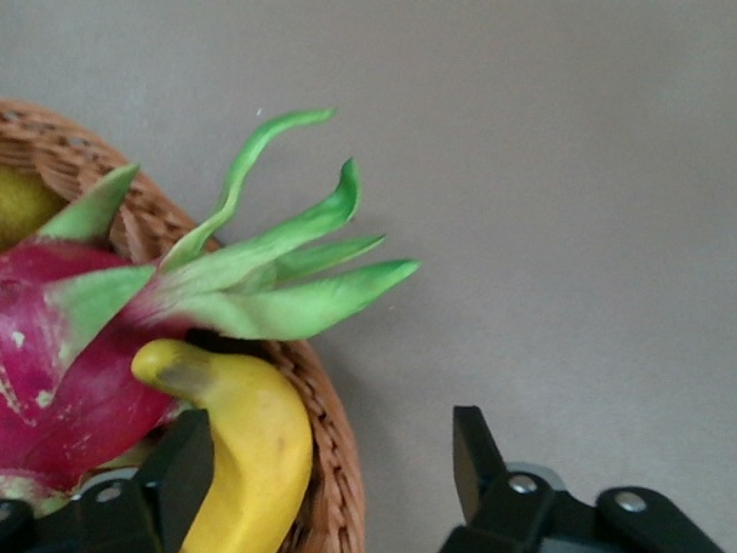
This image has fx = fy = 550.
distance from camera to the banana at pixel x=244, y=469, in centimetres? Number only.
22.1
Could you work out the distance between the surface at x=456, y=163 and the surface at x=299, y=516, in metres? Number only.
0.207
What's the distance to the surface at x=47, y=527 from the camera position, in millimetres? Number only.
109
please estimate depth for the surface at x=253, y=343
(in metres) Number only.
0.243
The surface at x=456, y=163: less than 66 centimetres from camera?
yes
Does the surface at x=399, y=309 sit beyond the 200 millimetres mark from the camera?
yes
